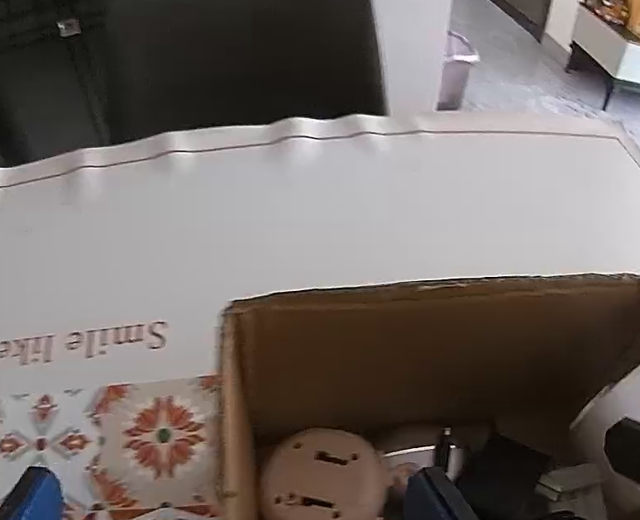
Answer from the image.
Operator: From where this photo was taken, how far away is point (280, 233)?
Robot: 436 millimeters
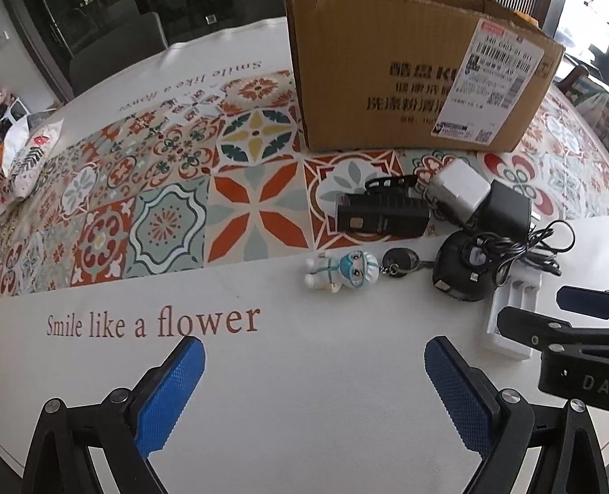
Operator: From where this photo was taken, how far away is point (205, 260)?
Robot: 221 millimeters
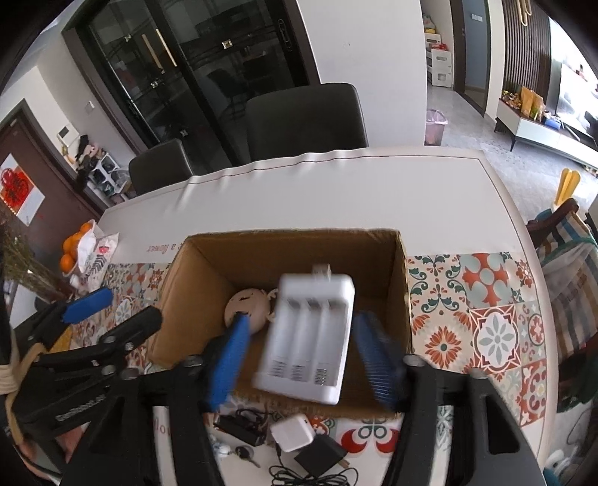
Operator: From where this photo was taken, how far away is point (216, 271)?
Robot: 303 millimeters
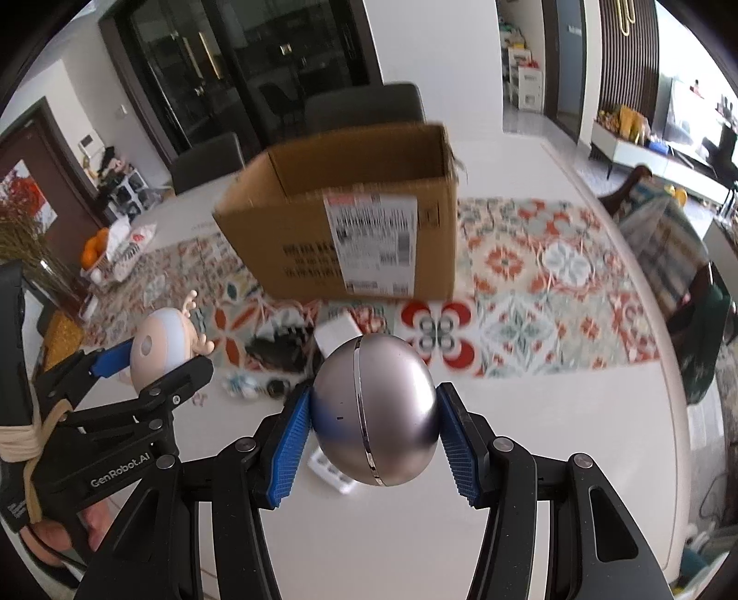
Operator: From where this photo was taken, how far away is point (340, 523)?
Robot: 209 millimeters
